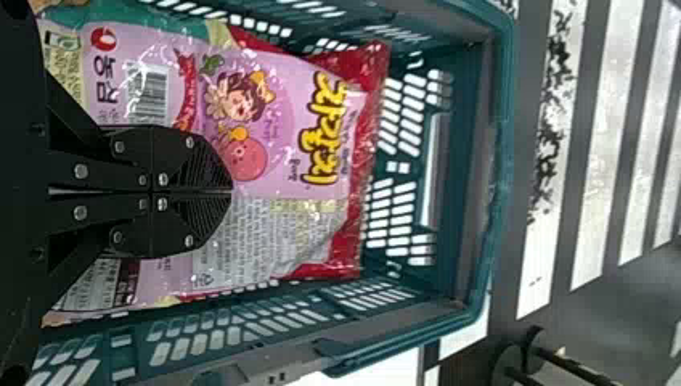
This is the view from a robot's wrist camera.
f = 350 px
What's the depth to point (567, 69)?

82.0 inches

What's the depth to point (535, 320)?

92.4 inches

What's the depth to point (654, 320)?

163.2 inches

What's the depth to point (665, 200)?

144.2 inches

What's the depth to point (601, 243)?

111.0 inches

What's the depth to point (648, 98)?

114.4 inches

